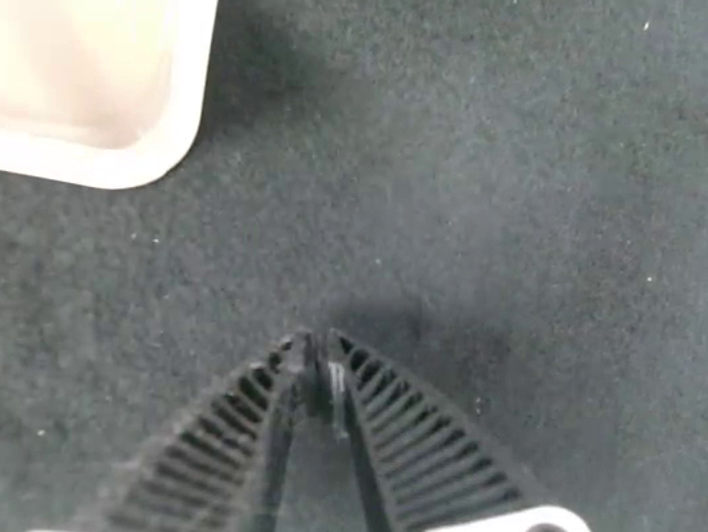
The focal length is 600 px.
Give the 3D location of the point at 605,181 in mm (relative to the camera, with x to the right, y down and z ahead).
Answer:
(67, -23, 158)

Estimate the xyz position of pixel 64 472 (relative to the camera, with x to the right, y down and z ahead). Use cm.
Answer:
(-6.1, 4.3, 12.9)

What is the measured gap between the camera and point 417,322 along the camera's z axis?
146mm

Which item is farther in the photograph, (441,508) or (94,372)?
(94,372)

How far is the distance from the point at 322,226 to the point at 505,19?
73 millimetres

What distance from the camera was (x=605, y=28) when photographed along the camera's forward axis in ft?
0.531

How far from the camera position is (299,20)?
0.485ft

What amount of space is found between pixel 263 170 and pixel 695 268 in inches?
4.63

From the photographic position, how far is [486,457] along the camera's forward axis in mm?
89

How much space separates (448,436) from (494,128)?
0.089 metres

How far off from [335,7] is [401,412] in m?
0.101

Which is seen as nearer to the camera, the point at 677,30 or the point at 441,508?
the point at 441,508

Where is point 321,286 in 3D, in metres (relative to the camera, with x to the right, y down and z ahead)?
(-0.008, 0.005, 0.143)

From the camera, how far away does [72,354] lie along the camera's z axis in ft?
0.432

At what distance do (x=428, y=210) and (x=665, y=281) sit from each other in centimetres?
6.9

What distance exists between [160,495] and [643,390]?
0.124 m

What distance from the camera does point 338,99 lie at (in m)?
0.148

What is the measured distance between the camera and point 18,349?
13.0cm

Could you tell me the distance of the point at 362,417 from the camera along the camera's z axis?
0.102 m

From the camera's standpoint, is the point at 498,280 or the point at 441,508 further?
the point at 498,280

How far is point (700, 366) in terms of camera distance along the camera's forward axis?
0.158 meters
